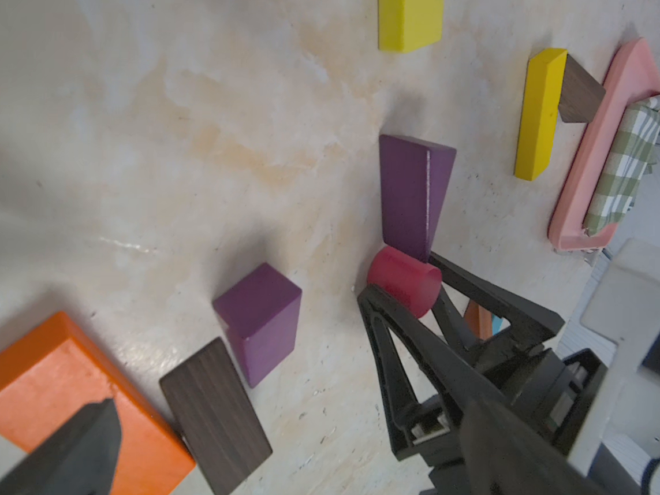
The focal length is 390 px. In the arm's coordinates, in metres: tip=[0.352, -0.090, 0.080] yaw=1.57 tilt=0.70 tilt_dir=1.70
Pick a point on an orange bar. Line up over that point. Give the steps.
Orange bar: at (53, 372)
Spot straight below the gripper: (162, 284)
Error right in the picture ~ -0.039 m
Error up in the picture ~ -0.005 m
Picture right, in the arm's axes = (cos(yaw), sin(yaw)) = (cos(1.57), sin(1.57)) = (0.001, 1.000)
Picture up, in the arm's axes = (-sin(yaw), cos(yaw)) = (-1.000, 0.001)
Move = error right * picture right + error up * picture up = -0.039 * (0.001, 1.000) + (-0.005) * (-1.000, 0.001) = (0.005, -0.039) m
New position = tip + move = (0.352, -0.090) + (0.005, -0.039) = (0.357, -0.129) m
Length of the move = sqrt(0.005**2 + (-0.039)**2) = 0.039 m
Lined up before the move (within 0.02 m)? 0.039 >= 0.02, so no
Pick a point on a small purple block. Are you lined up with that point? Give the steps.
Small purple block: at (414, 163)
Spot straight below the gripper: (162, 284)
Error right in the picture ~ 0.119 m
Error up in the picture ~ 0.025 m
Picture right, in the arm's axes = (cos(yaw), sin(yaw)) = (cos(1.57), sin(1.57)) = (0.001, 1.000)
Picture up, in the arm's axes = (-sin(yaw), cos(yaw)) = (-1.000, 0.001)
Move = error right * picture right + error up * picture up = 0.119 * (0.001, 1.000) + 0.025 * (-1.000, 0.001) = (-0.025, 0.119) m
New position = tip + move = (0.352, -0.090) + (-0.025, 0.119) = (0.327, 0.029) m
Length of the move = sqrt((-0.025)**2 + 0.119**2) = 0.122 m
Lined up (within 0.02 m)? 0.122 >= 0.02, so no
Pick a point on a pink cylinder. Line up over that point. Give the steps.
Pink cylinder: at (399, 274)
Spot straight below the gripper: (162, 284)
Error right in the picture ~ 0.123 m
Error up in the picture ~ -0.036 m (as if seen from straight overhead; perspective puts the point's pixel above the landing spot)
Picture right, in the arm's axes = (cos(yaw), sin(yaw)) = (cos(1.57), sin(1.57)) = (0.001, 1.000)
Picture up, in the arm's axes = (-sin(yaw), cos(yaw)) = (-1.000, 0.001)
Move = error right * picture right + error up * picture up = 0.123 * (0.001, 1.000) + (-0.036) * (-1.000, 0.001) = (0.036, 0.123) m
New position = tip + move = (0.352, -0.090) + (0.036, 0.123) = (0.388, 0.033) m
Length of the move = sqrt(0.036**2 + 0.123**2) = 0.128 m
Lined up before the move (within 0.02 m)? 0.128 >= 0.02, so no
